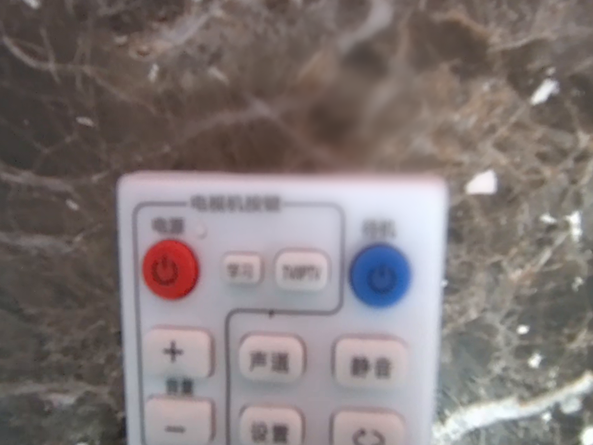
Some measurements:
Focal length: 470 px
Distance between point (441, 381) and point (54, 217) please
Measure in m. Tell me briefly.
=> About 0.083 m, straight-line.
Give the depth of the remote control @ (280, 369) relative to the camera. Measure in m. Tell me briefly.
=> I'd estimate 0.069 m.
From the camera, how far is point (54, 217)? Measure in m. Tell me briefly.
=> Maybe 0.084 m.
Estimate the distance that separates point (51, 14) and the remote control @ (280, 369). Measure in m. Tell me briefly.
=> It comes to 0.069 m.
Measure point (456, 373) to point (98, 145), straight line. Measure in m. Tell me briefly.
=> I get 0.083 m.
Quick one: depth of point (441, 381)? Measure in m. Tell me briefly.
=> Approximately 0.098 m.
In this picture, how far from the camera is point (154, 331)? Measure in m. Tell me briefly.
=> It's roughly 0.069 m from the lens.
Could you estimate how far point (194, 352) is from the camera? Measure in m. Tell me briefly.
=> The camera is 0.069 m from point (194, 352).
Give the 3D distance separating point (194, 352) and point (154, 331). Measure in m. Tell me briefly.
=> About 0.007 m, straight-line.
